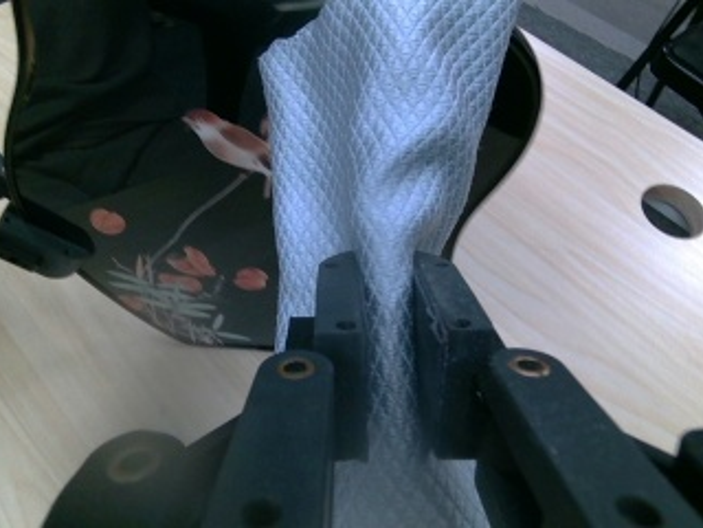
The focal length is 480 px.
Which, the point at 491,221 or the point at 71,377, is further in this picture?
the point at 491,221

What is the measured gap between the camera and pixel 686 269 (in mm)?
344

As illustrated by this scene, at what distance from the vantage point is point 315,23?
0.10 meters

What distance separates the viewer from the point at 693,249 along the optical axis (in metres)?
0.35

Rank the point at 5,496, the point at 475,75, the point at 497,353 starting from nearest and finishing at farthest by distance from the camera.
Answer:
the point at 497,353 → the point at 475,75 → the point at 5,496

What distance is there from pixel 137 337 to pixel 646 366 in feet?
1.06

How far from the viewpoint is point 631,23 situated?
1335 millimetres

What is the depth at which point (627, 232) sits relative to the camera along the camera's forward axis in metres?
0.35

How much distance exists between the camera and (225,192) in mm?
183

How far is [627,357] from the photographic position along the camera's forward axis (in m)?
0.31

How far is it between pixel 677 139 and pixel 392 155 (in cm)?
41.4

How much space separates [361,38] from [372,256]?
0.04 m

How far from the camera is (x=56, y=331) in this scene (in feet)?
0.96

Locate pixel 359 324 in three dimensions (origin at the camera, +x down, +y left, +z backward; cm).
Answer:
(1.0, -0.1, -7.6)

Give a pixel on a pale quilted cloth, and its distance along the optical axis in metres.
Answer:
(385, 141), 0.092 metres

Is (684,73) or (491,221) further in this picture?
(684,73)

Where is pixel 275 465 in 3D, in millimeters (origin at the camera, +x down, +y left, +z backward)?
(21, 8, -51)

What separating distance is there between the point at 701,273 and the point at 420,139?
13.66 inches
